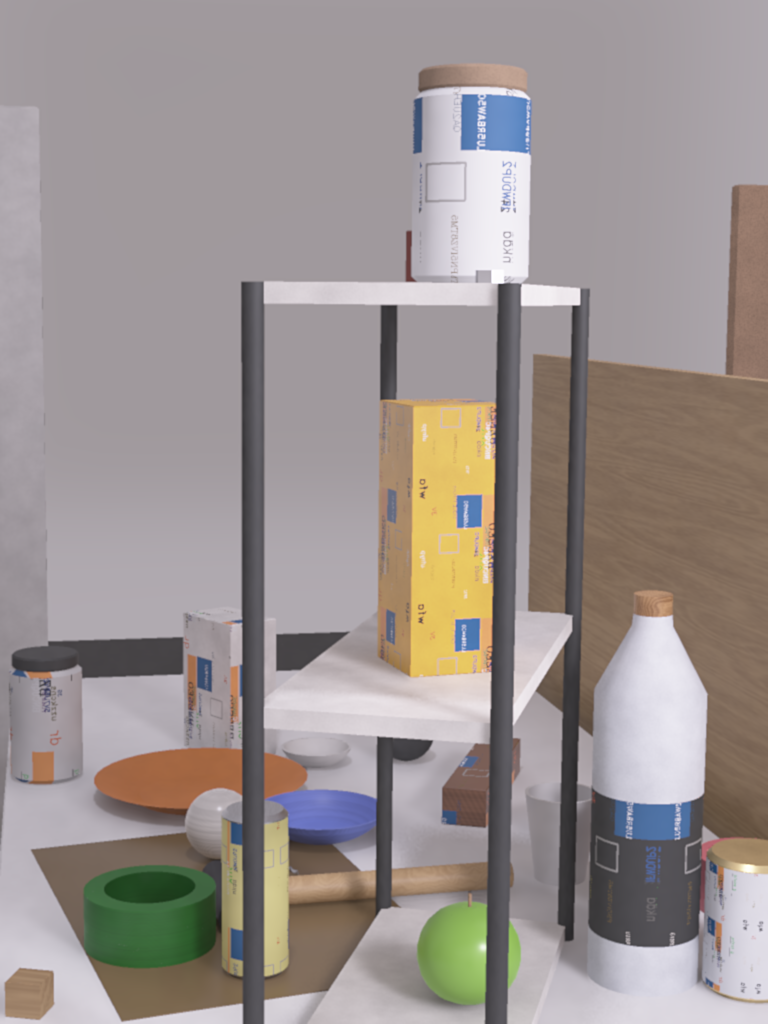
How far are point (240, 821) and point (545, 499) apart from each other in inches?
46.22

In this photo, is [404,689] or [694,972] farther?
[694,972]

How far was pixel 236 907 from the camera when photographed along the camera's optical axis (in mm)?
1299

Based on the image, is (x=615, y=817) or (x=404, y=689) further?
(x=615, y=817)

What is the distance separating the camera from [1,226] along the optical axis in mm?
3099

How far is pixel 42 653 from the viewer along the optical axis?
72.52 inches

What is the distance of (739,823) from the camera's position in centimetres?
172.8

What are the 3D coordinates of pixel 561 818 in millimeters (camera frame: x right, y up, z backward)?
(149, -257, -1384)

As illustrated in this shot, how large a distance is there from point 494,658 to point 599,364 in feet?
3.918

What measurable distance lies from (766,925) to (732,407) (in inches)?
24.94

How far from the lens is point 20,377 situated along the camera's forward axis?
3141 mm

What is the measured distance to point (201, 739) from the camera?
6.449ft

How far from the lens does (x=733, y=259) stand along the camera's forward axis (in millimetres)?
3542

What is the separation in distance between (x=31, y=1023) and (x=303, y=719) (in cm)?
38.1

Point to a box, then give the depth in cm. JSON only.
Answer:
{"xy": [220, 678], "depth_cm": 192.5}

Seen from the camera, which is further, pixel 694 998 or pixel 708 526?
pixel 708 526

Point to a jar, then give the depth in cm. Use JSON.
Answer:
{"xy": [471, 173], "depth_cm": 108.7}

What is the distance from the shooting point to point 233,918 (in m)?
1.302

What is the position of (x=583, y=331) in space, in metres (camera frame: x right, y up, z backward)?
(0.161, 0.145, -1.329)
